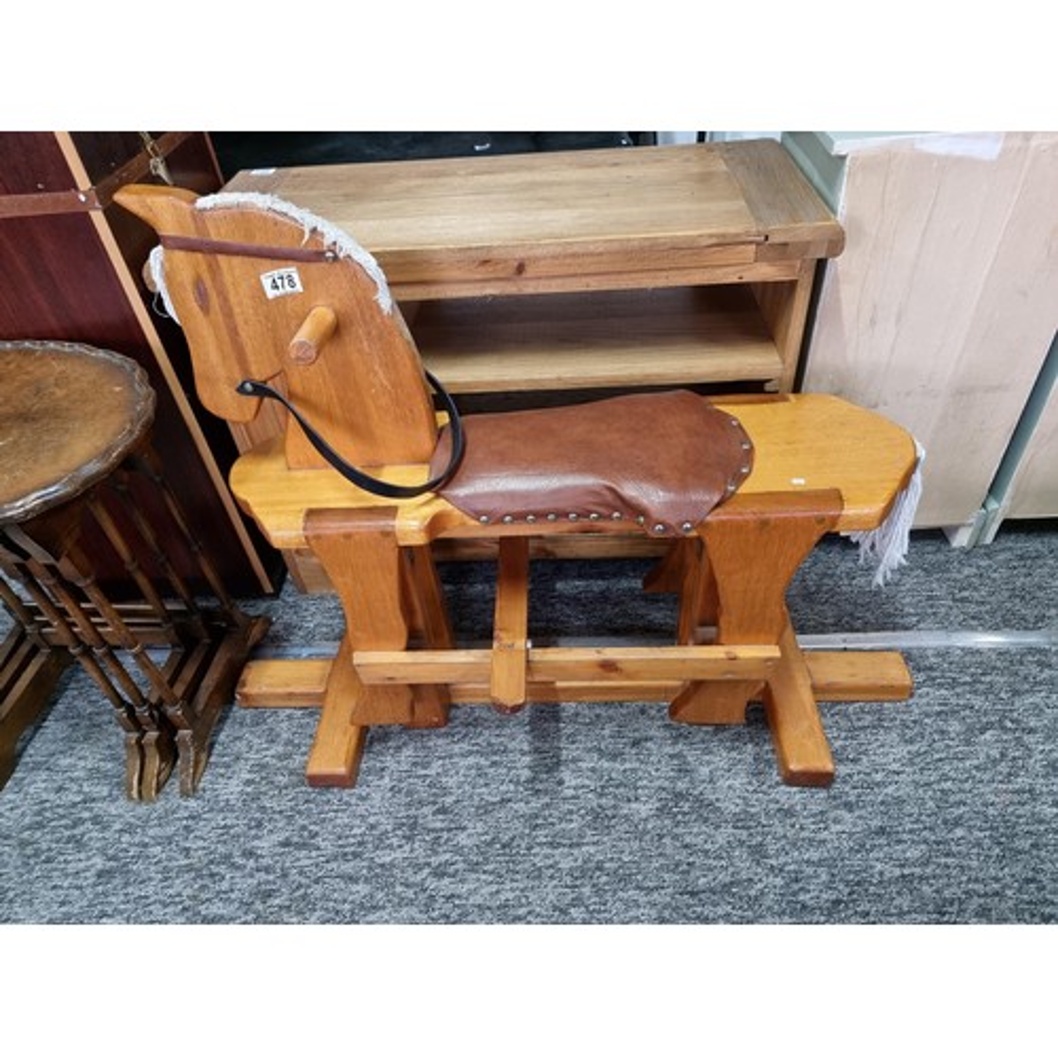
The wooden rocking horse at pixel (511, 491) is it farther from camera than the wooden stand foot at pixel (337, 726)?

no

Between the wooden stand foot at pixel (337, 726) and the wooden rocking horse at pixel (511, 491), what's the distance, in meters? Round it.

About 0.49 m.

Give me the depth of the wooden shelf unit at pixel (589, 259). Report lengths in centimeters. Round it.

Looks like 141 cm.

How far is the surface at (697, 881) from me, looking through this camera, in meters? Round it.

Close to 1.42 m.

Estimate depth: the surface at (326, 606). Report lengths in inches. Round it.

Estimated at 72 in.

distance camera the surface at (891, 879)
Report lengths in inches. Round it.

55 in from the camera.

